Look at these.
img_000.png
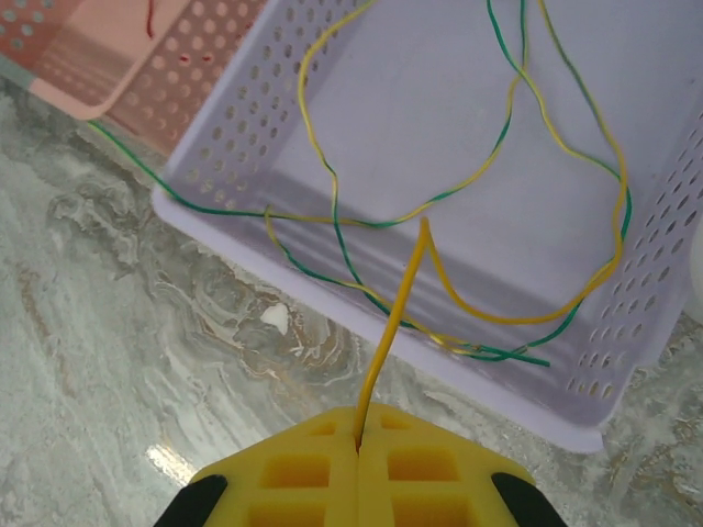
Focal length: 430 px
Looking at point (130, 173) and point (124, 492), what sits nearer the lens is point (124, 492).
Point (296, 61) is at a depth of 12 in.
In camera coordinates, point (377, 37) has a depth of 13 in.
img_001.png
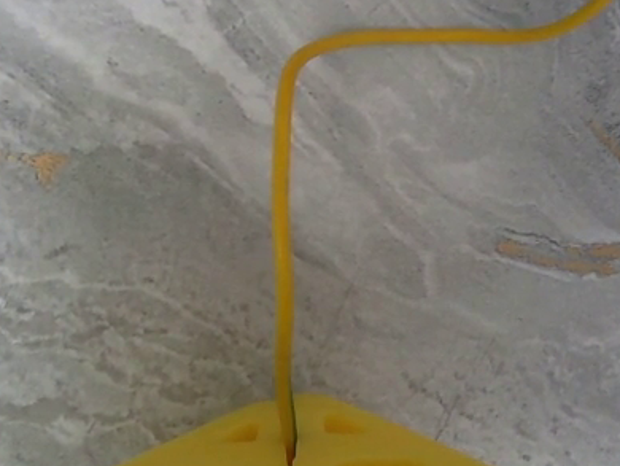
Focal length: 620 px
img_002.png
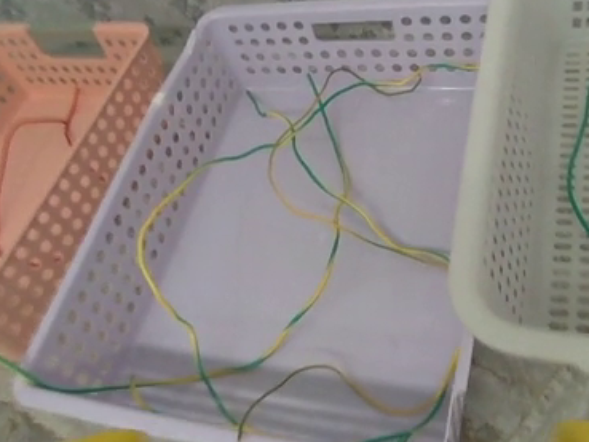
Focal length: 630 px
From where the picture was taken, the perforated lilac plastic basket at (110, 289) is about 17 in away.
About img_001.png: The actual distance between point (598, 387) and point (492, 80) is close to 2 in.
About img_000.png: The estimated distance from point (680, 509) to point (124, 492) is 13 in.
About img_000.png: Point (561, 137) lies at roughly 11 in from the camera.
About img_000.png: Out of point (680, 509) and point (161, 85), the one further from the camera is point (161, 85).
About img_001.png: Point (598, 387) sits 4 in from the camera.
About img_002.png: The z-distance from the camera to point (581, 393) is 14 in.
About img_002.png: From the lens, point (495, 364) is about 15 in away.
